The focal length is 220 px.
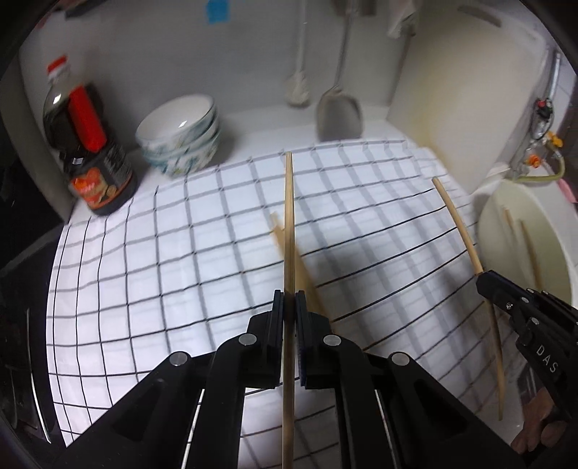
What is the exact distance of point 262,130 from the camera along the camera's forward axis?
38.0 centimetres

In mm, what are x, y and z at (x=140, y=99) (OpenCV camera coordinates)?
(-235, -226, 238)

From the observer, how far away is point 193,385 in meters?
0.060

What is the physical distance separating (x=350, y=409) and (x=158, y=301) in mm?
220

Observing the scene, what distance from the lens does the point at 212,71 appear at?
25.9cm

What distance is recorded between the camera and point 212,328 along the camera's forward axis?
19.1cm

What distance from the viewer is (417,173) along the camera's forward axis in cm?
33.6

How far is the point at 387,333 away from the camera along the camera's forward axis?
0.638 feet

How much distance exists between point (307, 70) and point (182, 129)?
0.251 meters

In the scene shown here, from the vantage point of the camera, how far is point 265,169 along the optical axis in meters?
0.292

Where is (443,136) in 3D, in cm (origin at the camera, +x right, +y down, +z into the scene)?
(31.3, -21.2, 33.0)

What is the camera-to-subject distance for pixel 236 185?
0.913 feet

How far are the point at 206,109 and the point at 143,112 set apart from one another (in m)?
0.140

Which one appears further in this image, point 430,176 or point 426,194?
point 430,176

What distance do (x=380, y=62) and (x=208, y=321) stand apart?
0.540 m

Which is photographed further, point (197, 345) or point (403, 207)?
point (403, 207)

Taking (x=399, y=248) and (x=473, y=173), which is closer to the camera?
(x=399, y=248)
